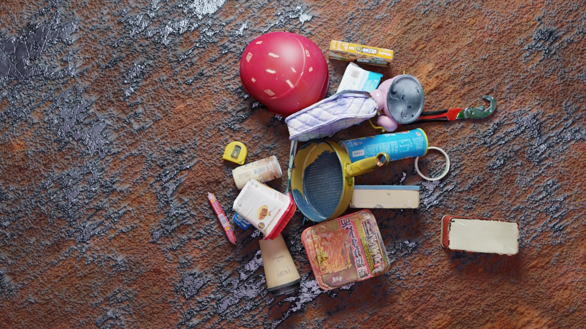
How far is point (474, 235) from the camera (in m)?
0.988
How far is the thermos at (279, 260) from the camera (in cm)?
104.5
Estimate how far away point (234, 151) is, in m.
1.066
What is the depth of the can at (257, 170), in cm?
106.2
